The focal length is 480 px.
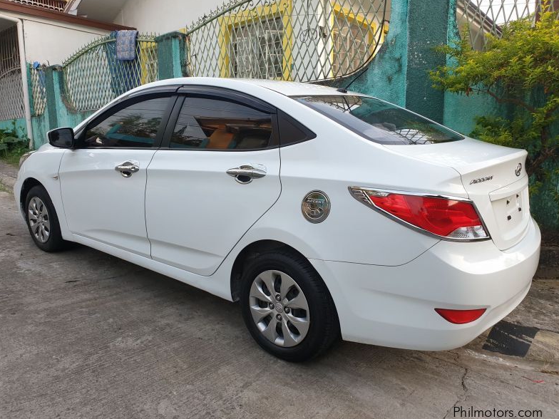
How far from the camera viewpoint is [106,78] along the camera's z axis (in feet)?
29.8

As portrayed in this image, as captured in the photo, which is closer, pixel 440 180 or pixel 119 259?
pixel 440 180

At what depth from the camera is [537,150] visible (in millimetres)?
4214

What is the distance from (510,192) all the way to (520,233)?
0.82 feet

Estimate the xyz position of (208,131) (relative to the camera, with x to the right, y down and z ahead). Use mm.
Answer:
(-452, -498, 3081)

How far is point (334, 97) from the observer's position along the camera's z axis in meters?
3.13

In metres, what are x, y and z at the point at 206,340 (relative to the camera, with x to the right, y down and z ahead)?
(-0.46, 0.82, 3.03)

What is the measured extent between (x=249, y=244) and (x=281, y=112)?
770 millimetres

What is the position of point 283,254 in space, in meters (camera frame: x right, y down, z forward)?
(0.02, 0.24, 2.58)

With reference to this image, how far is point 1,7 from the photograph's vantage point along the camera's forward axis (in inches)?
395

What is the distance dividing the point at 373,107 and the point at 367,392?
5.77ft

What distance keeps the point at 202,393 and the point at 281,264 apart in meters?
0.77

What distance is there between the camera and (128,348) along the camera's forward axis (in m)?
2.90

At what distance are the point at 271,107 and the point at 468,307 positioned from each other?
4.95ft

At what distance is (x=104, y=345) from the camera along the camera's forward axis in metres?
2.92

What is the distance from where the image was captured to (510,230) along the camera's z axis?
96.8 inches

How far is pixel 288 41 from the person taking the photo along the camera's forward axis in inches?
232

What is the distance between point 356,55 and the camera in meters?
5.27

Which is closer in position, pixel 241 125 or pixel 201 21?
pixel 241 125

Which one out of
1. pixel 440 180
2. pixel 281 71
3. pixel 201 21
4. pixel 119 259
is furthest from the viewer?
pixel 201 21

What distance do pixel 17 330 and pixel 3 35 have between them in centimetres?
1173

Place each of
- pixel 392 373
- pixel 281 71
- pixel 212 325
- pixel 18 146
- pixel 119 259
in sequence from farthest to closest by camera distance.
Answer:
pixel 18 146, pixel 281 71, pixel 119 259, pixel 212 325, pixel 392 373

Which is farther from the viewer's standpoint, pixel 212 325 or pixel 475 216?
pixel 212 325
